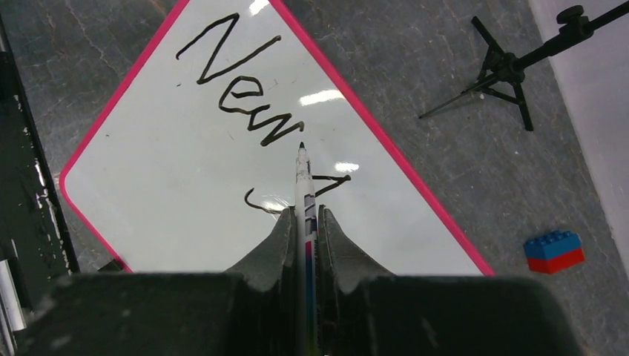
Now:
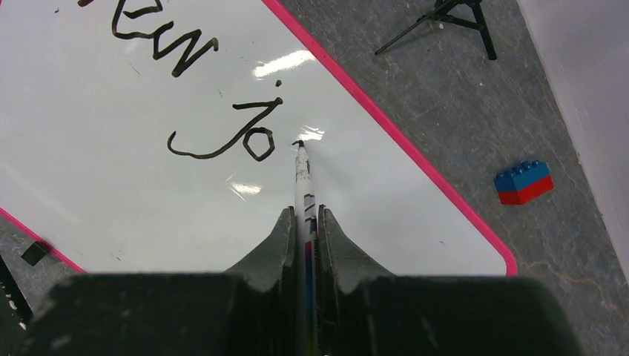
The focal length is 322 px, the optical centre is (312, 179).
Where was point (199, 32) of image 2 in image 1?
[289, 115]
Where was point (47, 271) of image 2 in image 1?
hidden
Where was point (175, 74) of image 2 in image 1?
[263, 144]
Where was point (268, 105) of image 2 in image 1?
[337, 180]
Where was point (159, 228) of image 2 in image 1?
[222, 264]
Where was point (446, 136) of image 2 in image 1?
[479, 198]
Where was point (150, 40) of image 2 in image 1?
[248, 115]
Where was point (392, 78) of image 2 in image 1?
[432, 140]
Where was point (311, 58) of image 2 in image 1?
[380, 147]
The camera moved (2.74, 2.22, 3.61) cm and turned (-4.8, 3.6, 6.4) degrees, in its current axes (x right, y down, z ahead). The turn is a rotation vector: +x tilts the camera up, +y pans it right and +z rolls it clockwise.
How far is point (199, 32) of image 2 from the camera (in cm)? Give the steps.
In image 1: (289, 115)
Lens distortion: small
Without the rotation = (289, 115) rotated by (4.8, -3.6, -6.4) degrees = (259, 90)
Parallax in x = 259 − 199 = 60 px
Pixels from centre = 259 − 312 = -53 px
Depth = (focal length × move right − pixels from centre × move ahead) / parallax = (322 × 2.74 − (-53) × 3.61) / 60 = (882.28 − (-191.33)) / 60 = 1073.61 / 60 = 17.9 cm
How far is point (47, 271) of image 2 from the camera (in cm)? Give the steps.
In image 1: hidden, so can't triangulate
Estimated depth ≈ 29.2 cm
